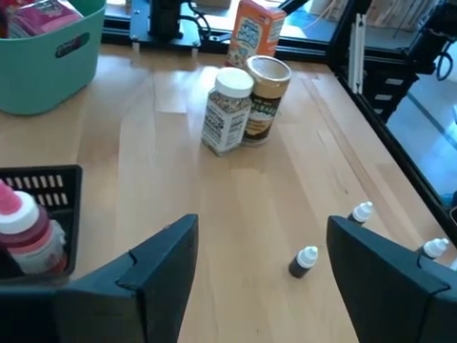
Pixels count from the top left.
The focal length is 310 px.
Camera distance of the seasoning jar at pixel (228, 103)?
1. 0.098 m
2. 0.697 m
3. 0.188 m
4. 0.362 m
4. 0.362 m
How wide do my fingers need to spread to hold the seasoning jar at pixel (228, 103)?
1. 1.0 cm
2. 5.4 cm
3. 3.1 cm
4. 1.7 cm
2. 5.4 cm
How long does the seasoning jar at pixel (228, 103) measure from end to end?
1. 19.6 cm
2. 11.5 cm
2. 11.5 cm
